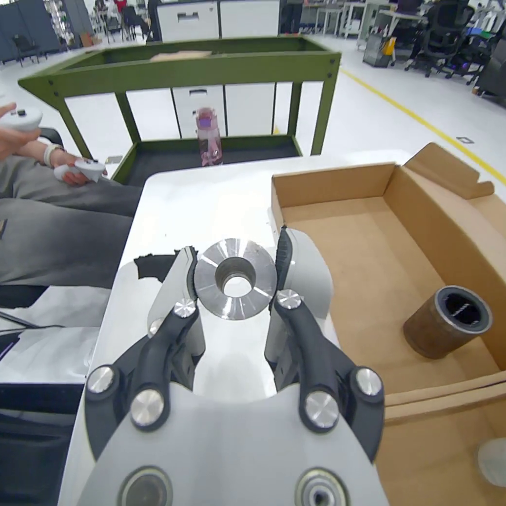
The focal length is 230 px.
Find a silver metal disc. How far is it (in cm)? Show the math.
Position in the image: (215, 267)
Opposite edges: (194, 279), (276, 279)
Size in the image = 276 - 194 = 82 px
Actual size ≈ 3.7 cm
Depth = focal length · actual size / size in the image = 230 · 3.7 / 82 = 10.4 cm
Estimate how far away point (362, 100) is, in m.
2.477
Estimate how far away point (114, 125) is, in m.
2.381
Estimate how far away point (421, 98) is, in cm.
250.1
